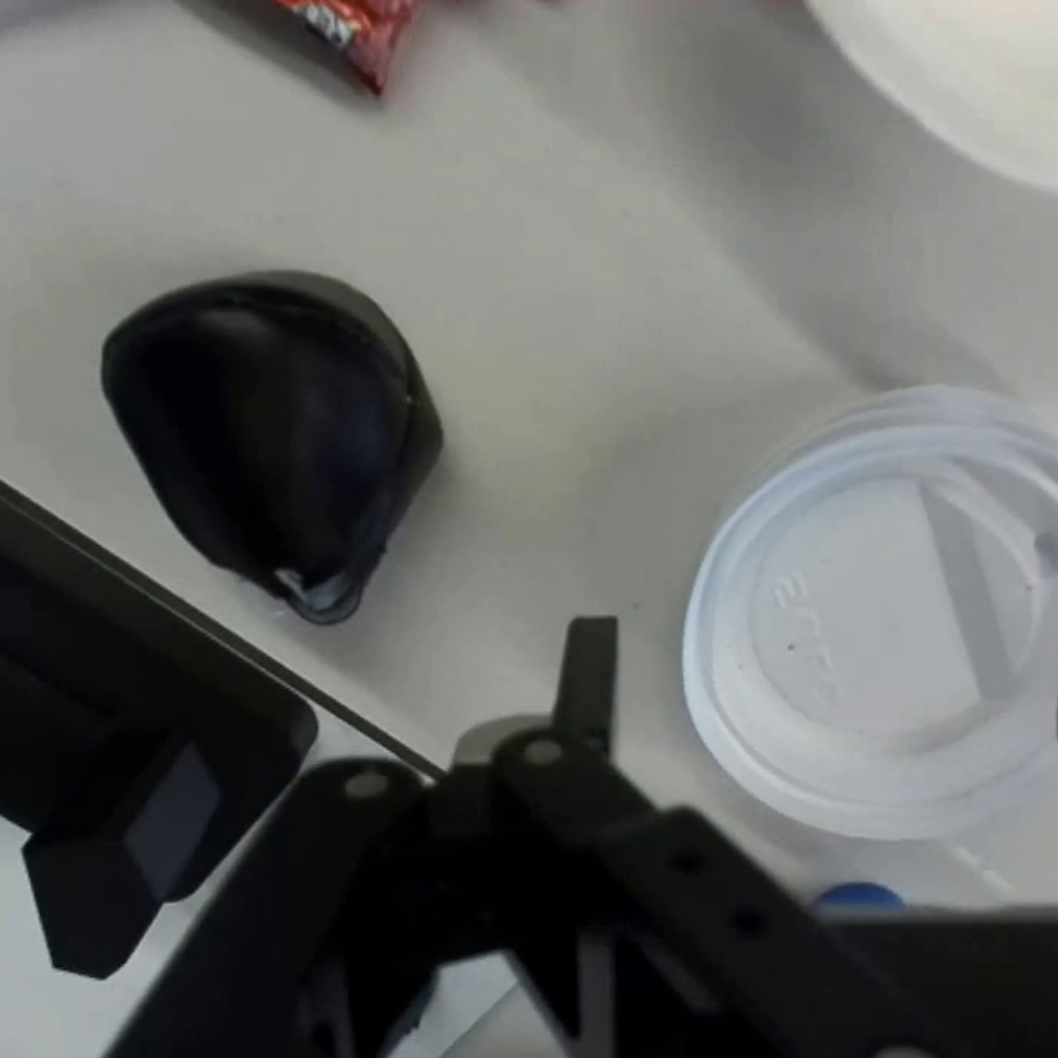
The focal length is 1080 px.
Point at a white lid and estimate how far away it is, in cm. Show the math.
Pixel: (926, 534)
Edges: (774, 807), (1037, 426)
Span in the image = sqrt((1037 - 774)^2 + (807 - 426)^2) = 463 px
Real span: about 10.8 cm
Depth = focal length * real span / span in the image = 1080 * 10.8 / 463 = 25.2 cm
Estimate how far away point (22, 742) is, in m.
0.24
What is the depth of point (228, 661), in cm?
23.9
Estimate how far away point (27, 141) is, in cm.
20.7
